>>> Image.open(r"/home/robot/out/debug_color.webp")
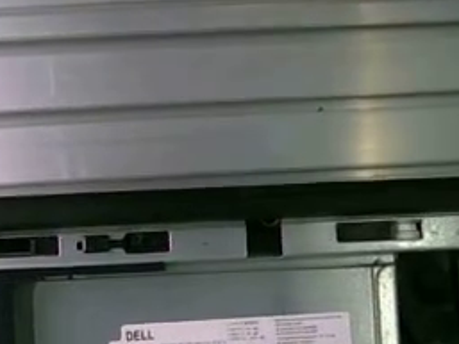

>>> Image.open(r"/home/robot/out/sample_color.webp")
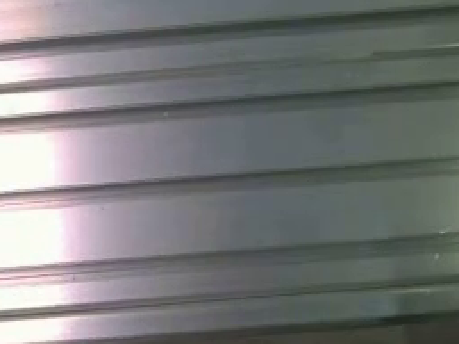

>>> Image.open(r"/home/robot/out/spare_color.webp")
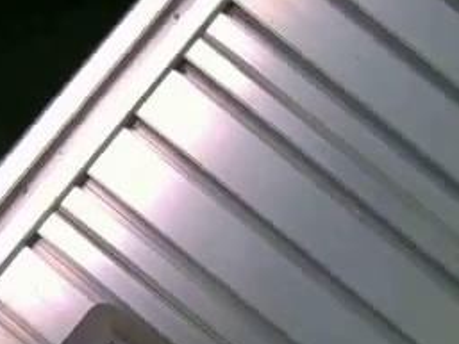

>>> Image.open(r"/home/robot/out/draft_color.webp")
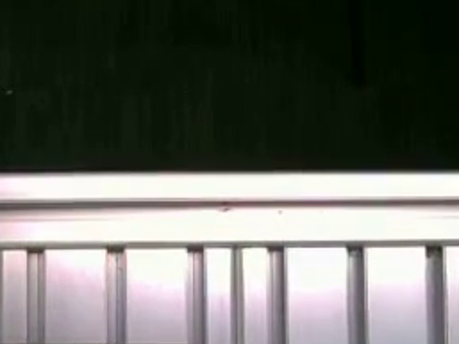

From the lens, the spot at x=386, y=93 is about 1.255 meters away.
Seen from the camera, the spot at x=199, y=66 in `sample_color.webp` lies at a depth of 0.380 meters.
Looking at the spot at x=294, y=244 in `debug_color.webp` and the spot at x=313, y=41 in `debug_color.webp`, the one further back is the spot at x=313, y=41 in `debug_color.webp`.
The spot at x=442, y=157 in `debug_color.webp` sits 0.412 meters from the camera.
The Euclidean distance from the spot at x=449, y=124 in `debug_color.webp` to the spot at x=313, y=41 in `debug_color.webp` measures 0.088 meters.
